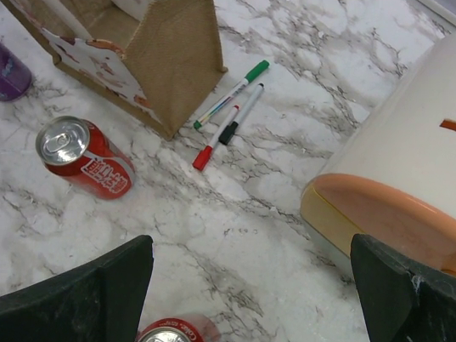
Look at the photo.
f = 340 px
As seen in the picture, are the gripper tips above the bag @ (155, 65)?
no
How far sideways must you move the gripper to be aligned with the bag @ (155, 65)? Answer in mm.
left: 109 millimetres
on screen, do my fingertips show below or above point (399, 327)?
above
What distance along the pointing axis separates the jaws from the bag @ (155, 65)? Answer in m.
0.26 metres
